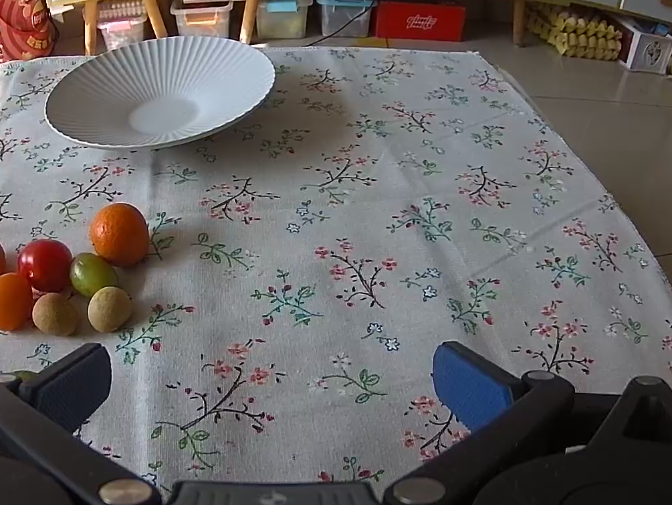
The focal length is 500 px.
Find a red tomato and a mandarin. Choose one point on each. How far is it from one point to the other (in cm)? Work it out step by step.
Red tomato: at (43, 260), depth ≈ 29.1 cm
Mandarin: at (117, 230), depth ≈ 30.0 cm
Gap across the image ≈ 5.2 cm
Depth gap = 30.0 - 29.1 = 0.9 cm
Total distance = sqrt(gap across the image^2 + depth gap^2) = sqrt(5.2^2 + 0.9^2) = 5.3 cm
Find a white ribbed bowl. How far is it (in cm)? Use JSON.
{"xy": [169, 91], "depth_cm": 47.3}
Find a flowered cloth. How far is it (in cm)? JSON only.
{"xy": [396, 206], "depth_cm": 36.3}
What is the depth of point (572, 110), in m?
1.181
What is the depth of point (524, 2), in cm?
128.9
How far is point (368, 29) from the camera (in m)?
1.361
